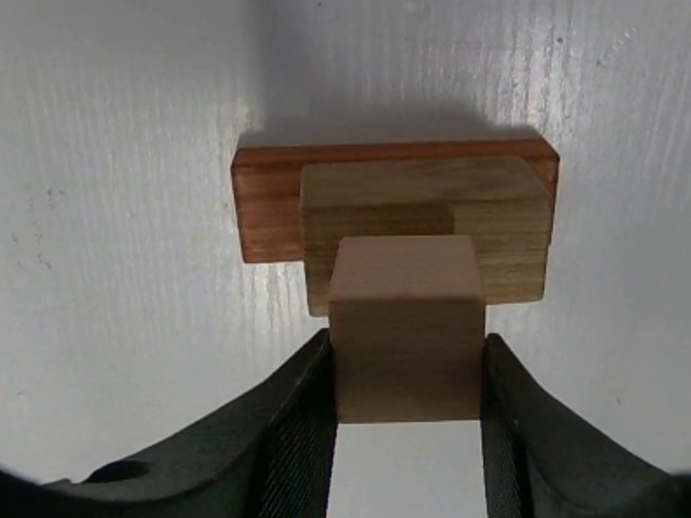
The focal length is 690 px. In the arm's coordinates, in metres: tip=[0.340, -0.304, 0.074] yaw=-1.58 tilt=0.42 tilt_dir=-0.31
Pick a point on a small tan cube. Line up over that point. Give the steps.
Small tan cube: at (407, 299)
Where the gripper would land: (410, 345)
Error right in the image ≈ -0.001 m
Error up in the image ≈ 0.020 m
Image right, in the arm's axes = (cos(yaw), sin(yaw)) = (cos(-1.58), sin(-1.58)) = (-0.009, -1.000)
Image up, in the arm's axes = (-sin(yaw), cos(yaw)) = (1.000, -0.009)
Move = error right × image right + error up × image up = -0.001 × (-0.009, -1.000) + 0.020 × (1.000, -0.009) = (0.020, 0.001) m
Goal = tip + move = (0.340, -0.304) + (0.020, 0.001) = (0.360, -0.303) m
Distance to move = √(0.020² + 0.001²) = 0.02002 m
Lined up to begin with (within 0.02 m)? 0.02002 ≥ 0.02, so no
